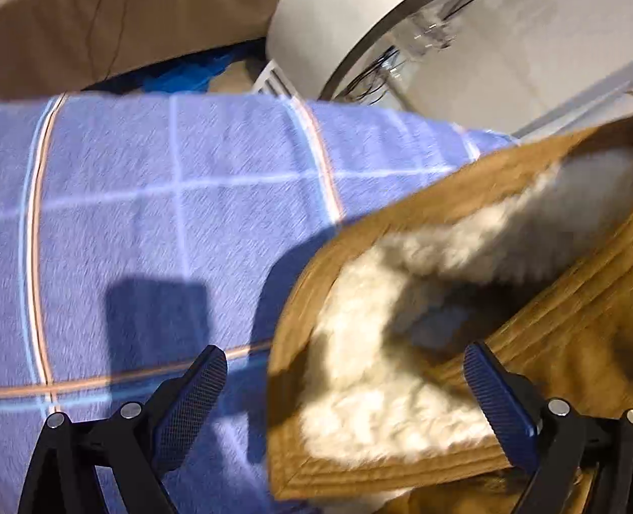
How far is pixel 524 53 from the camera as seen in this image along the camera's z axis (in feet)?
2.297

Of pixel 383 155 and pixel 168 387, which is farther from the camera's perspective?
pixel 383 155

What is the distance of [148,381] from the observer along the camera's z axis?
0.212 metres

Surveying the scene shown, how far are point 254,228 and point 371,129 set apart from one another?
0.213 metres

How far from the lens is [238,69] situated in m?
1.181

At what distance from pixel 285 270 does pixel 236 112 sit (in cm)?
18.3

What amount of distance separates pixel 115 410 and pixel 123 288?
0.336ft

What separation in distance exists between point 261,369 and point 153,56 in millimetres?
1065

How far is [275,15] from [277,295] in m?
0.962

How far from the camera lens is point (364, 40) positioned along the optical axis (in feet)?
2.096

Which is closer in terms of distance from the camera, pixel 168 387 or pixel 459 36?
pixel 168 387

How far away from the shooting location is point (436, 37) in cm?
60.8

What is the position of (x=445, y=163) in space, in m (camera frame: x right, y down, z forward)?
(0.192, -0.141, 0.424)

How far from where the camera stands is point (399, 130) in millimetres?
402

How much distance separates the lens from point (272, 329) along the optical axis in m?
0.269

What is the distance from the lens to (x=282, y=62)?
0.887 metres

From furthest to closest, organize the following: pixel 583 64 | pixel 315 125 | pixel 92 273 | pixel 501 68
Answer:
pixel 501 68
pixel 583 64
pixel 315 125
pixel 92 273

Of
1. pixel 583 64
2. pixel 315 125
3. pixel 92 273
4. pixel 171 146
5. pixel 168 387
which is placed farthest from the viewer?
pixel 583 64

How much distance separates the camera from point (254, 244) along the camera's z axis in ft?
0.924

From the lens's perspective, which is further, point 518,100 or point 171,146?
point 518,100

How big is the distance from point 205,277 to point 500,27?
3.859ft

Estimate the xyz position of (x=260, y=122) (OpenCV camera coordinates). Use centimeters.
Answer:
(-6.3, -14.7, 31.6)

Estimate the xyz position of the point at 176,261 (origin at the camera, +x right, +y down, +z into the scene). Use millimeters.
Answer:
(-121, 4, 249)
